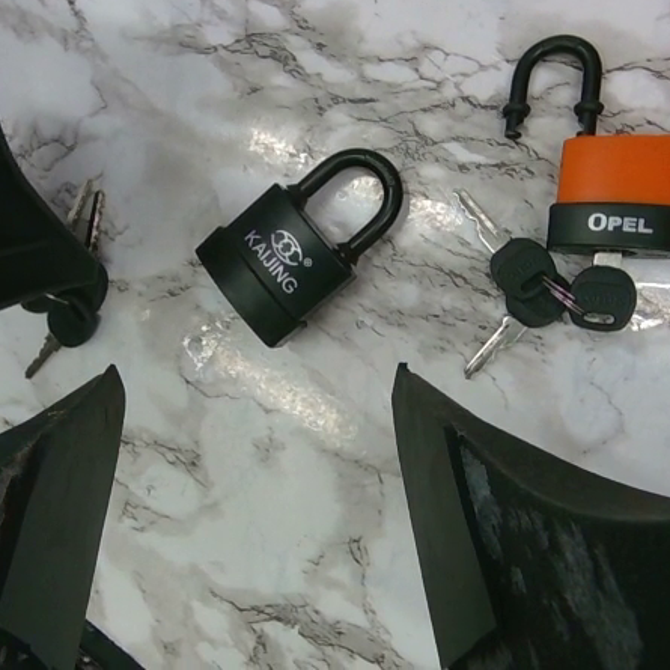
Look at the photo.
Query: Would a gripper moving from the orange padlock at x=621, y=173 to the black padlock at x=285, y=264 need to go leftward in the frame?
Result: yes
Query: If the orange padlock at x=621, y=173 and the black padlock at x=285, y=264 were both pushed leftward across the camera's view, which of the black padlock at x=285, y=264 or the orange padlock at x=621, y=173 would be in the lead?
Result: the black padlock
